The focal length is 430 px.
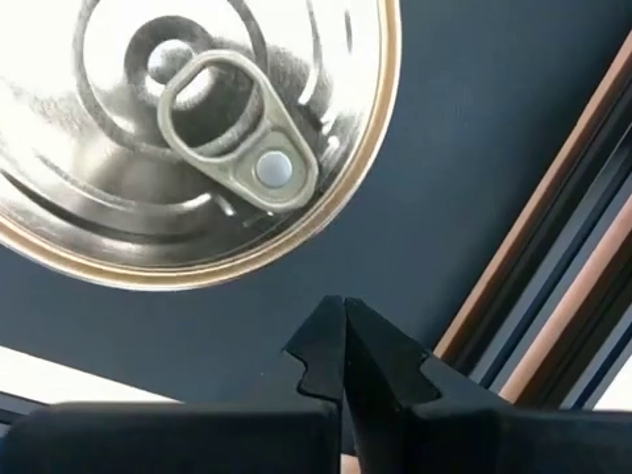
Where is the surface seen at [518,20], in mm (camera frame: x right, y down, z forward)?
(75, -80, 159)

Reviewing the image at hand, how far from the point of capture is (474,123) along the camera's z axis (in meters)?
0.17

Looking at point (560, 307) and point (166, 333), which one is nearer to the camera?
point (166, 333)

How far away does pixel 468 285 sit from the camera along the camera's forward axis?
7.25 inches

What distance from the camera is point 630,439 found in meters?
0.04

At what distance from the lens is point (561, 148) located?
17.6 cm

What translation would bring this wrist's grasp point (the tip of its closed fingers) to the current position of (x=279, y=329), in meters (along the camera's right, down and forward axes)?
(-0.022, 0.018, 0.061)

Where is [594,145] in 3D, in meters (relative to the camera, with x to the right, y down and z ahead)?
(0.110, -0.036, 0.170)

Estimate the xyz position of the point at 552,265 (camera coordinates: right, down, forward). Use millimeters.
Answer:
(95, 11, 174)

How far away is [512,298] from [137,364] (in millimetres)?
152

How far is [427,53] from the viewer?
0.507 feet

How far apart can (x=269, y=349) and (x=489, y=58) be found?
0.14 m

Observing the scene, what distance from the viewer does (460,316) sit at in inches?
7.39

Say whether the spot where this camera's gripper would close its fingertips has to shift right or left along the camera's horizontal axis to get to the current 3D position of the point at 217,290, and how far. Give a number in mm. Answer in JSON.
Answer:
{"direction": "left", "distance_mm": 45}

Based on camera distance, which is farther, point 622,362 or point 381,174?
point 622,362

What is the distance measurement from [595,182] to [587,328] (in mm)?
71

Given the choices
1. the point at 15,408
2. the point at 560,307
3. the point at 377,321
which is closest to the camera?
the point at 377,321

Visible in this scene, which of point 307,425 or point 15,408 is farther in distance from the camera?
point 15,408

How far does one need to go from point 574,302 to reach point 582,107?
8.4 centimetres

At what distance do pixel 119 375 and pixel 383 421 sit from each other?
128 mm

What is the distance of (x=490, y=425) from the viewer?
0.128 feet

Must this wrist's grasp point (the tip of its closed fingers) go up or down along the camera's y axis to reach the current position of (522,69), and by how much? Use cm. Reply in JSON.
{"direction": "up", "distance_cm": 8.3}

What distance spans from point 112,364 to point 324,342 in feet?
0.38

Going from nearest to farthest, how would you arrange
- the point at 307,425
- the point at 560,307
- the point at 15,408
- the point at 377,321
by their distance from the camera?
the point at 307,425 → the point at 377,321 → the point at 15,408 → the point at 560,307

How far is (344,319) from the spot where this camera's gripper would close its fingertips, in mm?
20

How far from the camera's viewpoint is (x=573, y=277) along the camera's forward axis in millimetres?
178

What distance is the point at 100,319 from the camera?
0.503ft
